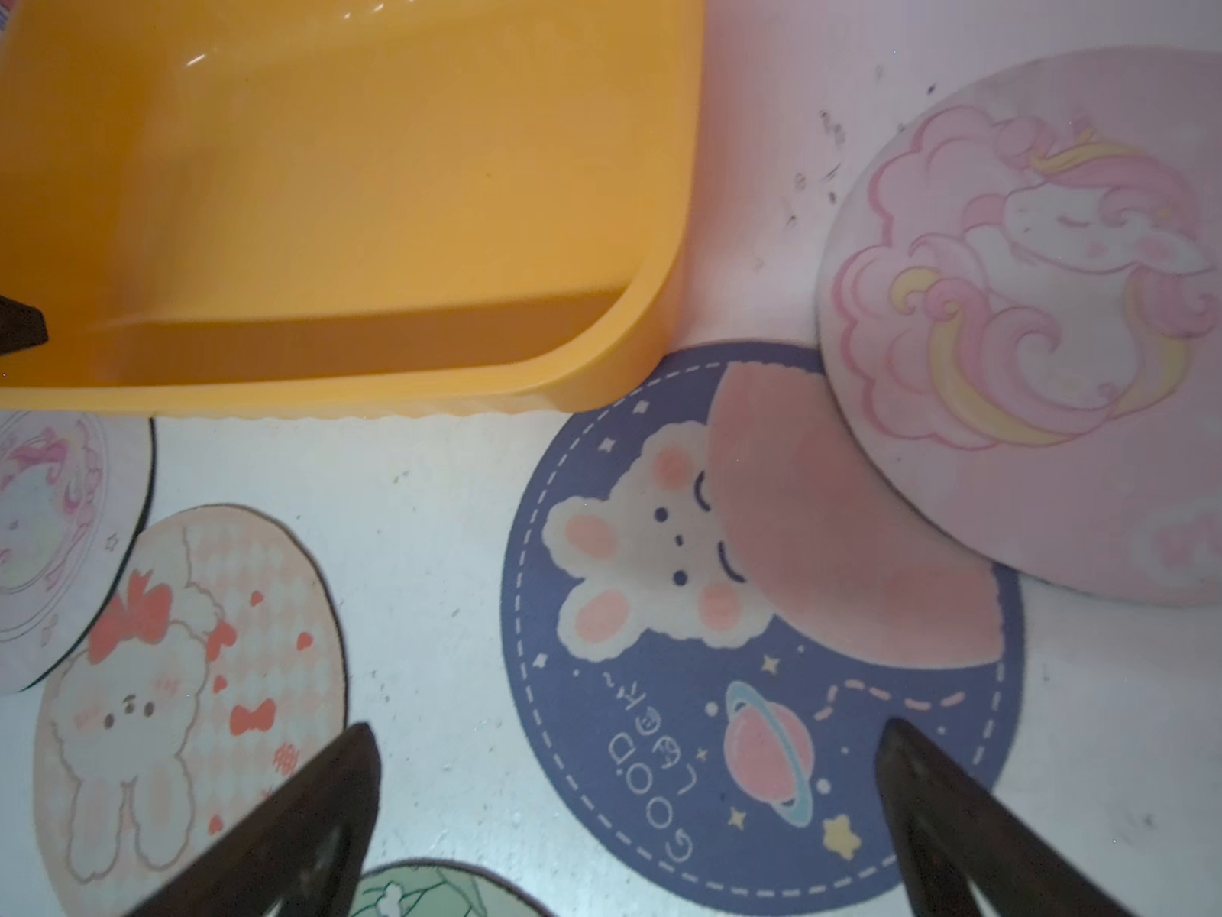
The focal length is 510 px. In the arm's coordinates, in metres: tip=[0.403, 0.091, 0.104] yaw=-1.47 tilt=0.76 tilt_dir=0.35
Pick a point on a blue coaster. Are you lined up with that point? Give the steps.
Blue coaster: pixel (764, 675)
Where the gripper would land if lowered vertically: (699, 685)
Error right in the picture ≈ 0.022 m
Error up in the picture ≈ 0.004 m
Picture right, in the arm's axes = (cos(yaw), sin(yaw)) = (cos(-1.47), sin(-1.47)) = (0.101, -0.995)
Picture up, in the arm's axes = (-sin(yaw), cos(yaw)) = (0.995, 0.101)
Move = error right × picture right + error up × picture up = 0.022 × (0.101, -0.995) + 0.004 × (0.995, 0.101) = (0.006, -0.021) m
Goal = tip + move = (0.403, 0.091) + (0.006, -0.021) = (0.409, 0.070) m
Length of the move = √(0.006² + (-0.021)²) = 0.022 m
Lined up (within 0.02 m)? 0.022 ≥ 0.02, so no
